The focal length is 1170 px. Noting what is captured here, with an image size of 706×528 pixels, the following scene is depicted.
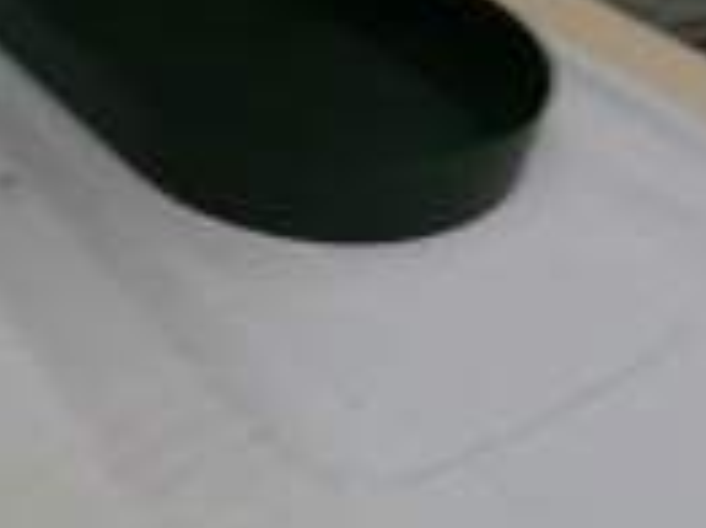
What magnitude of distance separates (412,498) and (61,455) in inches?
3.45

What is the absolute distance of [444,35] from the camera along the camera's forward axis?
471mm

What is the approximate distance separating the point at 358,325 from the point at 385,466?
0.178 ft

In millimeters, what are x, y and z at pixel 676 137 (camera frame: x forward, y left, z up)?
(460, -112, 44)

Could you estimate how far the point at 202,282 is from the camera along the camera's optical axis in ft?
1.139

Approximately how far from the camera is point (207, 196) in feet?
1.214

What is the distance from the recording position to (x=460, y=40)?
0.465 m

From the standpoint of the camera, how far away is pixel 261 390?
0.315m

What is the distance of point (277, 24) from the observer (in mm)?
483

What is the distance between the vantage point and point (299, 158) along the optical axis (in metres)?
0.355

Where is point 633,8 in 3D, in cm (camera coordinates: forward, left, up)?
(213.2, -44.5, 41.9)

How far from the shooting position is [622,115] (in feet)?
1.530

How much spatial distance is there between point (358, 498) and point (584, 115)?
8.61 inches

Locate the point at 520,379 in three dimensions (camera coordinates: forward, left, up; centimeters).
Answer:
(33.8, -4.4, -3.3)

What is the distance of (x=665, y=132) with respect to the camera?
461 millimetres

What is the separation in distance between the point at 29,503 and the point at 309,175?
136mm

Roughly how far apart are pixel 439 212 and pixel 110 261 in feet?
0.340

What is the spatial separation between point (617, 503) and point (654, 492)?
1.1cm
